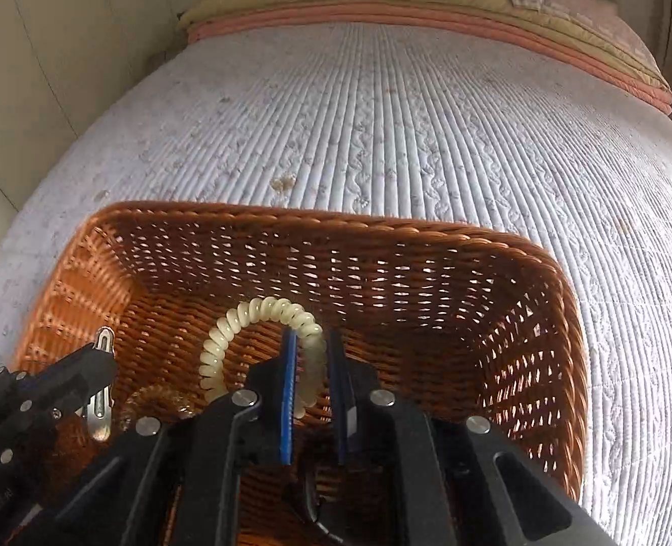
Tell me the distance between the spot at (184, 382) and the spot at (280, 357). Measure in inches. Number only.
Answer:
3.5
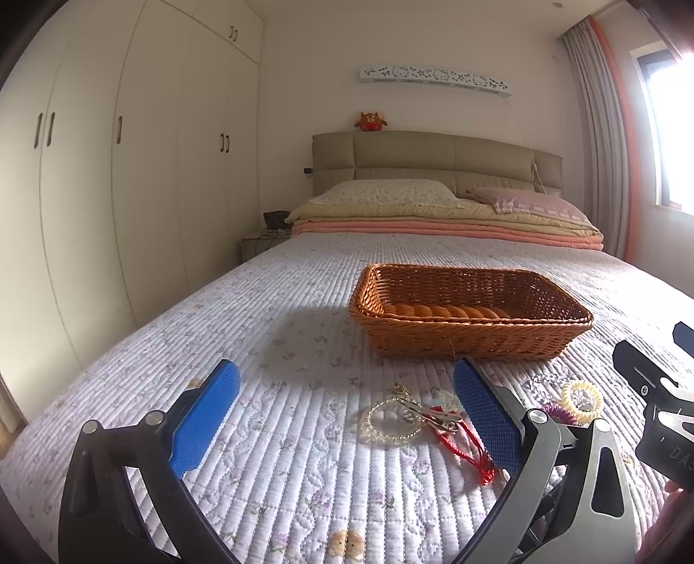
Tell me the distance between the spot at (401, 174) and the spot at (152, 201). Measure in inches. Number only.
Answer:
57.2
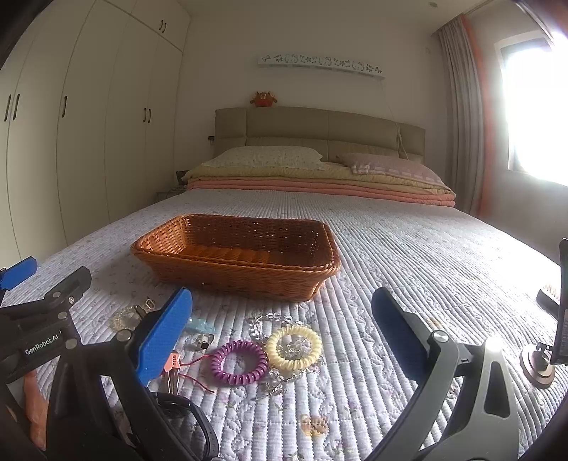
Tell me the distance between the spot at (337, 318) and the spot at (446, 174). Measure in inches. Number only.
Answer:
93.4
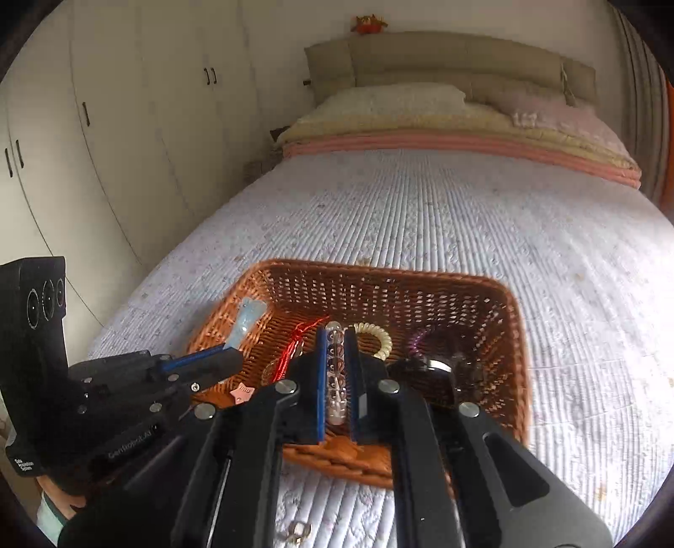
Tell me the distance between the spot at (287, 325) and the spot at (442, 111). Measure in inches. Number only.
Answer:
37.7
